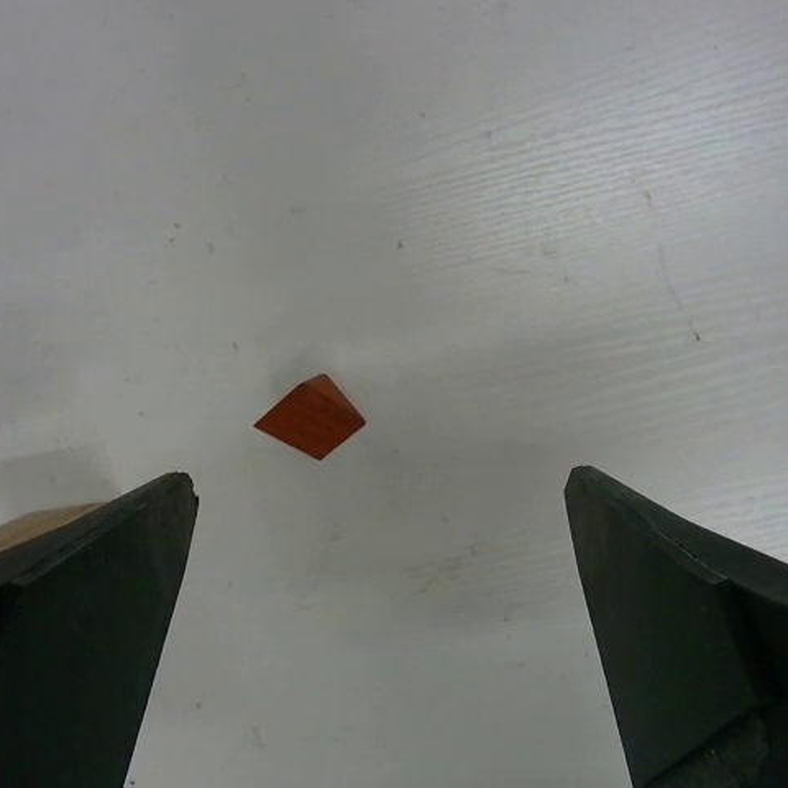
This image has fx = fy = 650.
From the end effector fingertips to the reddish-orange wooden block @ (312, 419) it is 13 centimetres.
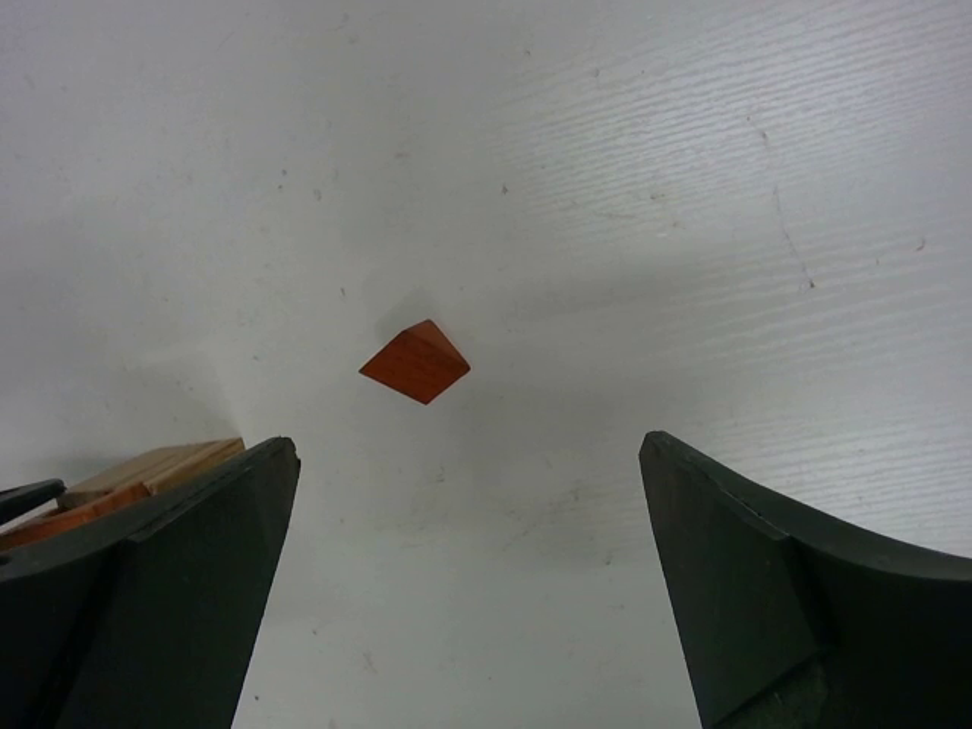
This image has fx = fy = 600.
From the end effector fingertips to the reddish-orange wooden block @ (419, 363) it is 11 centimetres.
